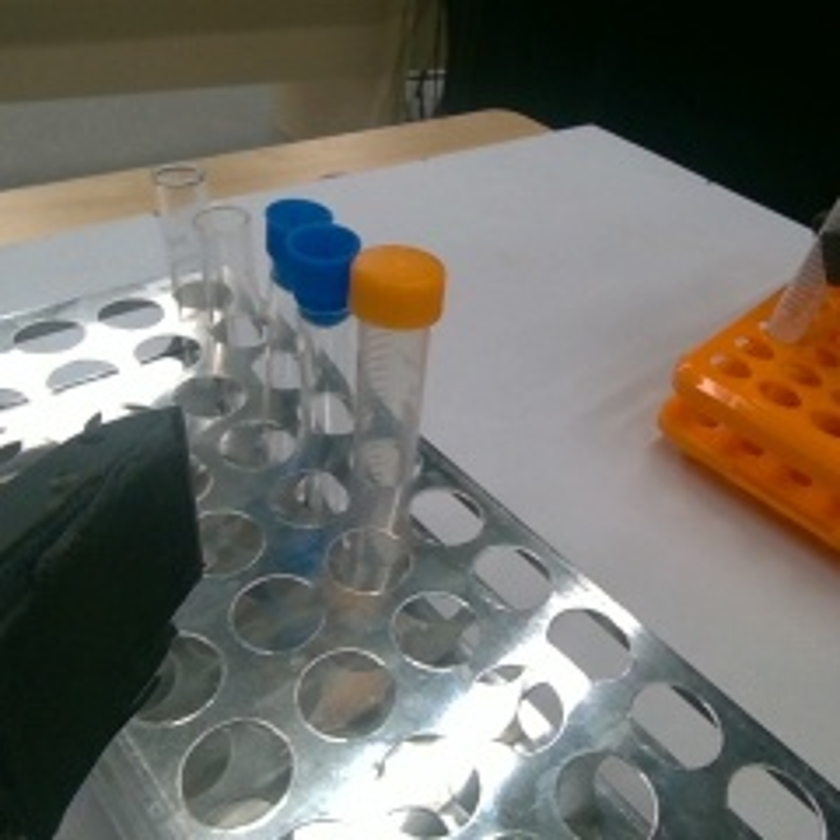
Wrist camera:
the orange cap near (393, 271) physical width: 0.019m.
